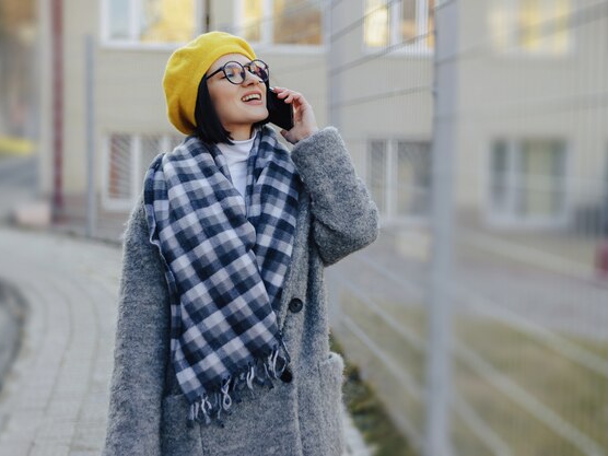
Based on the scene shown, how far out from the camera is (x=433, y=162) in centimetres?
356

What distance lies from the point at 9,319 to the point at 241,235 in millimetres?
5516

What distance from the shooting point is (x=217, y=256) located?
229cm

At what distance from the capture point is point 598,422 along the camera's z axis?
2618 millimetres

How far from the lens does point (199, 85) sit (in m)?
2.44

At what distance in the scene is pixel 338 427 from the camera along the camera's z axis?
2.52 m

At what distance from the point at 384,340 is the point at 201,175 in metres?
2.22

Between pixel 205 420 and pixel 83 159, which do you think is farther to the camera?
pixel 83 159

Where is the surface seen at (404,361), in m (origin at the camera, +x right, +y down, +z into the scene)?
(0.41, 0.54, 4.42)

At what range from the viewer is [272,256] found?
2.32 m

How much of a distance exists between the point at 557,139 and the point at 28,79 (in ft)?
65.9

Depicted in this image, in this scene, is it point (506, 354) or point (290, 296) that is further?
point (506, 354)

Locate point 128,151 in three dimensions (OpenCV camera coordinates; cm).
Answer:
(-111, -48, 685)

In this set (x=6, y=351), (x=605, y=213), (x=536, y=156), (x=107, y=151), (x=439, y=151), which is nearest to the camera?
(x=605, y=213)

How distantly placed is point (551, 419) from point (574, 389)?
0.78 ft

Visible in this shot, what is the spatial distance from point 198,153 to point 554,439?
49.1 inches

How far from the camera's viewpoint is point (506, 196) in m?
3.01

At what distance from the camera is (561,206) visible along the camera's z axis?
254 centimetres

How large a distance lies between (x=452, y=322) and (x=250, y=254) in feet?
4.63

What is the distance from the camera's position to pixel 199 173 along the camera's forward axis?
7.72ft

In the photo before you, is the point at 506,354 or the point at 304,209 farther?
the point at 506,354

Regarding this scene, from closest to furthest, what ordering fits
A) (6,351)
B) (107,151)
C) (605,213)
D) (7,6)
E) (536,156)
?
(605,213) < (536,156) < (6,351) < (107,151) < (7,6)

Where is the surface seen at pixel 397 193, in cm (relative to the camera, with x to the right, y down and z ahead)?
(37, -14, 428)
